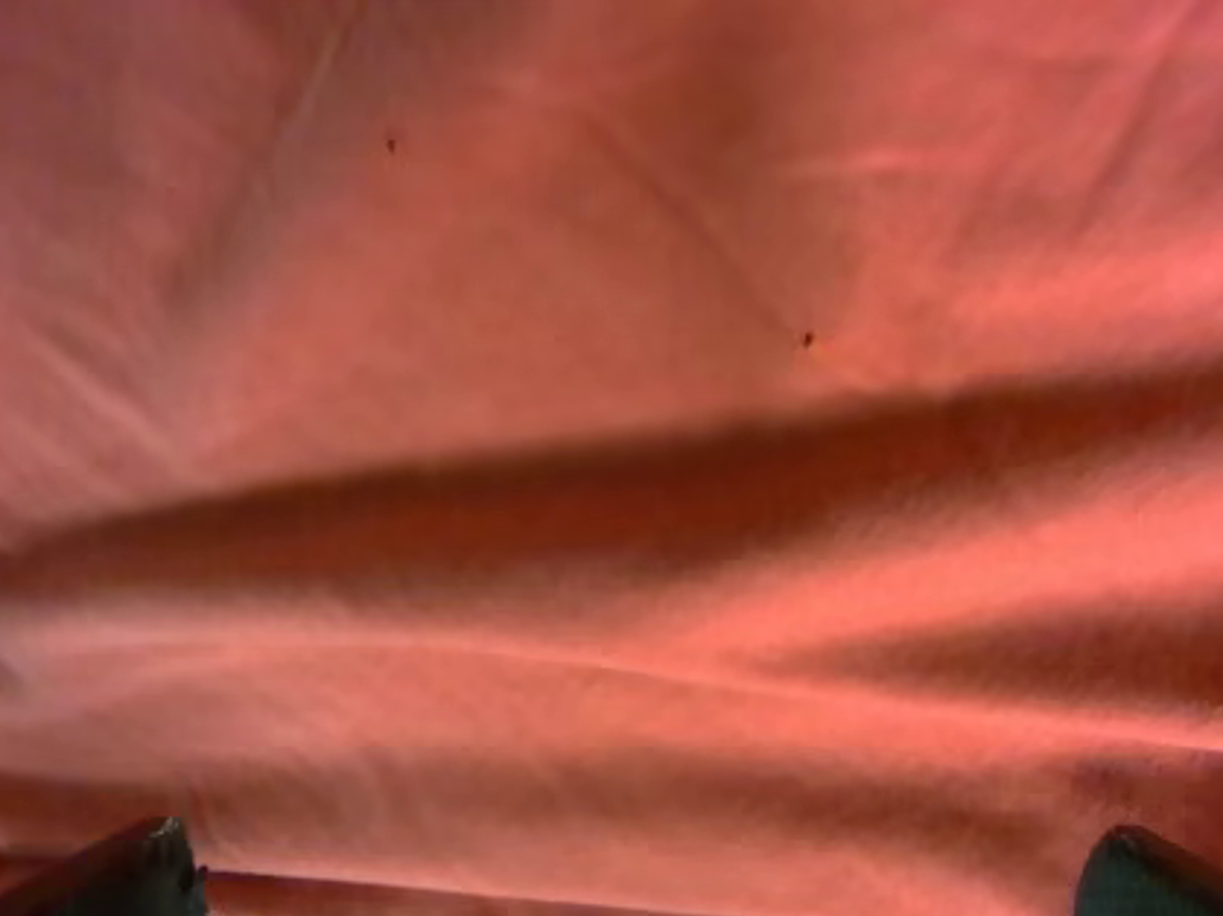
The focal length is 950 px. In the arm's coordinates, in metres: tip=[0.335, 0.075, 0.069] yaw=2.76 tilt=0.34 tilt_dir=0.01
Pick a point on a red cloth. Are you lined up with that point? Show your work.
Red cloth: at (658, 465)
Spot straight below the gripper: (789, 497)
Gap right in the picture ≈ -0.023 m
Gap up in the picture ≈ 0.003 m
Picture right, in the arm's axes = (cos(yaw), sin(yaw)) = (cos(2.76), sin(2.76)) = (-0.928, 0.372)
Picture up, in the arm's axes = (-sin(yaw), cos(yaw)) = (-0.372, -0.928)
Move = gap right * picture right + gap up * picture up = -0.023 * (-0.928, 0.372) + 0.003 * (-0.372, -0.928) = (0.020, -0.011) m
Target = tip + move = (0.335, 0.075) + (0.020, -0.011) = (0.355, 0.064) m
Distance to move = sqrt(0.020^2 + (-0.011)^2) = 0.023 m
Lined up (within 0.02 m)? 0.023 >= 0.02, so no
